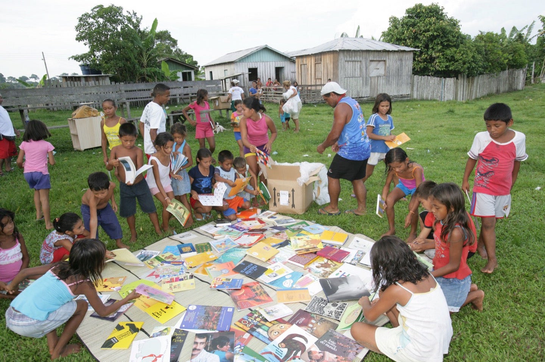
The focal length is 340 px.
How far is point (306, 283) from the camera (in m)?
3.156
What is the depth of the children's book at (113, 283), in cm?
324.8
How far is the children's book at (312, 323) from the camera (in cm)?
265.4
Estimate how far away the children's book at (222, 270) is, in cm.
344.3
